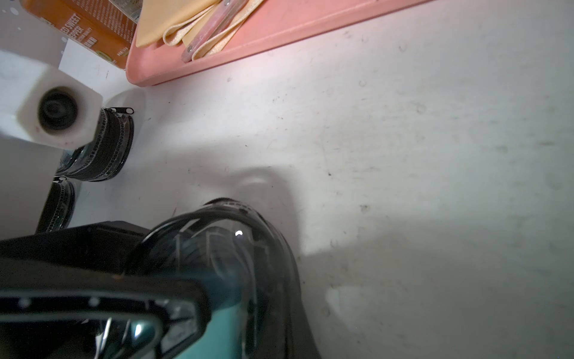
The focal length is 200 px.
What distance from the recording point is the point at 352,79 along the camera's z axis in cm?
11.1

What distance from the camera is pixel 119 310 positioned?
0.064 meters

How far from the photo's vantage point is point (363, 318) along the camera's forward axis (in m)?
0.087

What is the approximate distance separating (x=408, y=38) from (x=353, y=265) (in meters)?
0.108

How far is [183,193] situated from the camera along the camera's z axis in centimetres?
15.4

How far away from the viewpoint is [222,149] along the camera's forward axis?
0.144 m

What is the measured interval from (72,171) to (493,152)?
0.300 metres

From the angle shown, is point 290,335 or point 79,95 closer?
point 290,335

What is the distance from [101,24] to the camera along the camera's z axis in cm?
19.9

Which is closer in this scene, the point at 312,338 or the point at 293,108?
the point at 312,338

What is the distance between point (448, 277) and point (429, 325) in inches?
0.73

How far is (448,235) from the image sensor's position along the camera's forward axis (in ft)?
0.261

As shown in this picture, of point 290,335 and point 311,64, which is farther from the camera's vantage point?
point 311,64

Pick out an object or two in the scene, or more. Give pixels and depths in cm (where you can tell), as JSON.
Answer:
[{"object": "teal cube plug adapter", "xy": [224, 313]}, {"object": "orange-labelled spice jar", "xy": [84, 28], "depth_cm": 19.6}]

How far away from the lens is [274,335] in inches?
2.55

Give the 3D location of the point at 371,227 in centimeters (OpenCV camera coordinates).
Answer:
(4.0, 2.1, 9.2)

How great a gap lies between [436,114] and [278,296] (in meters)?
0.100

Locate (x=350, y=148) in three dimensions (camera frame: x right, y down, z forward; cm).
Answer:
(3.4, -1.4, 10.3)
